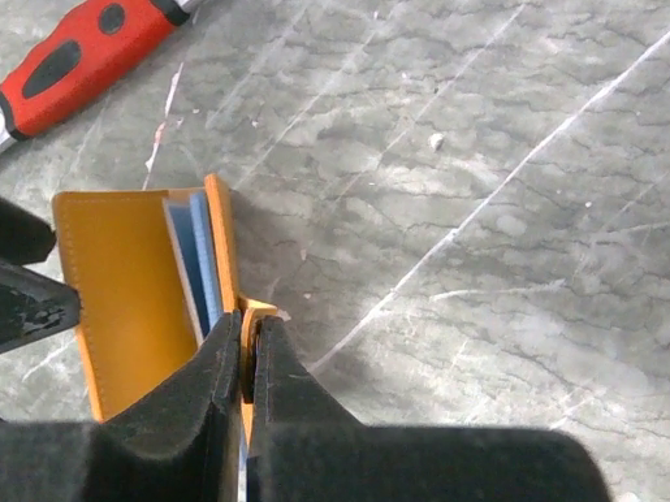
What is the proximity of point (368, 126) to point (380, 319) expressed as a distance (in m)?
0.076

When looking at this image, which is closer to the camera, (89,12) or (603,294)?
(603,294)

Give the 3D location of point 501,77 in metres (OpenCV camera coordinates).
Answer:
(0.058, -0.061, 0.206)

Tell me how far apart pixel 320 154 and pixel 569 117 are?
0.295 feet

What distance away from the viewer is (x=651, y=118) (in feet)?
0.639

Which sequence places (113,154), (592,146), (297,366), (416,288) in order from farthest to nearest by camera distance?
(113,154), (416,288), (592,146), (297,366)

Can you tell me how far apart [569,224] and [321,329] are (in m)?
0.101

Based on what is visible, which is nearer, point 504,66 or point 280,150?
point 504,66

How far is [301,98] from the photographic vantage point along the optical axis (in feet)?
0.749

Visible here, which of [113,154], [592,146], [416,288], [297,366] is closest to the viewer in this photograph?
[297,366]

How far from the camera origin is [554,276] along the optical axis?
8.20 inches

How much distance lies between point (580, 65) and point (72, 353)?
25.9 cm

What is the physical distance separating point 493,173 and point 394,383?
0.089m

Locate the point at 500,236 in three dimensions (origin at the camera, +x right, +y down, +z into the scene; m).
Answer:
(0.059, -0.005, 0.212)

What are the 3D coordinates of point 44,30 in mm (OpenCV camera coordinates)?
(-142, -108, 262)

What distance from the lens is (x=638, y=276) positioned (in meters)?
0.201

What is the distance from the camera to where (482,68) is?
0.208m

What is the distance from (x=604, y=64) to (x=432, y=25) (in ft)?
0.194

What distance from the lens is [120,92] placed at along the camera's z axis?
25.3 cm

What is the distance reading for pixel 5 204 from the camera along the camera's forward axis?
0.600 ft

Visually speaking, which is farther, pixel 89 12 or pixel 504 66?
pixel 89 12

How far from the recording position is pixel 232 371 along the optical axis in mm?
101

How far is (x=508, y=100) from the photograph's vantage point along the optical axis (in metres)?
0.207
